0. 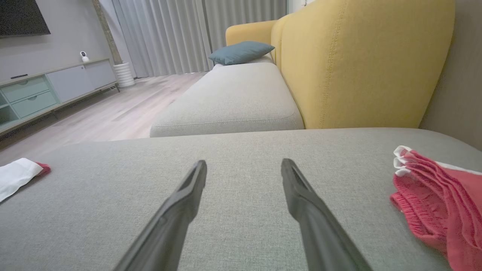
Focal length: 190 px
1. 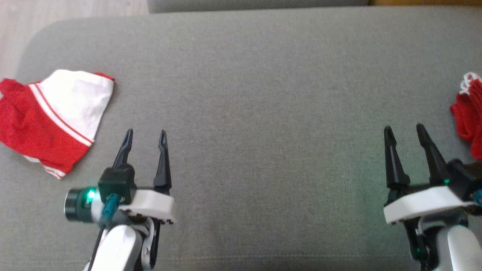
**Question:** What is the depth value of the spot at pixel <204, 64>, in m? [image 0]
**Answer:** 3.63 m

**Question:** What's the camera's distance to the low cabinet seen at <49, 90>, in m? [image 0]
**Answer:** 1.87 m

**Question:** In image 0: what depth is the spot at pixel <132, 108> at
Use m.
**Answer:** 2.07 m

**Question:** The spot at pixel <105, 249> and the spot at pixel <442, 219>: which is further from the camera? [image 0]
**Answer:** The spot at pixel <105, 249>

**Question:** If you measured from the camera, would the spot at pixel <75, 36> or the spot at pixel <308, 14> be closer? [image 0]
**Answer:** The spot at pixel <308, 14>

